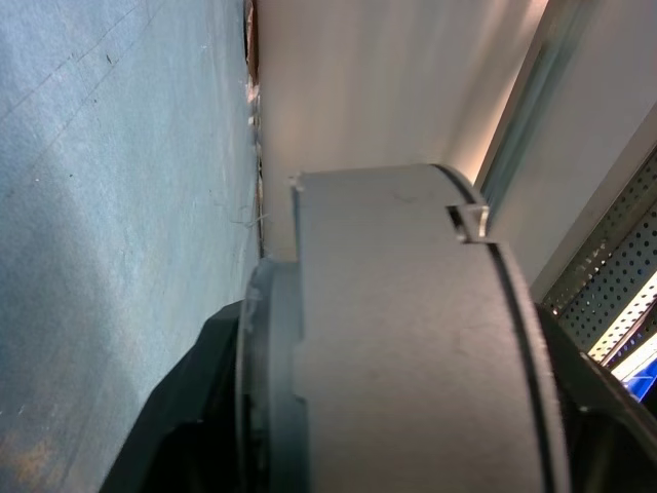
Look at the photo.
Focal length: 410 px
what is distance of the surface at (x=41, y=174) to the camera Answer: Close to 117 mm.
What's the distance from my viewpoint to the surface at (x=338, y=346)? Answer: 61 mm.
closer one? the surface at (x=298, y=298) / the surface at (x=125, y=255) Answer: The surface at (x=298, y=298) is closer.
How far does the camera sit from the surface at (x=452, y=317)? Answer: It's 63 mm away.
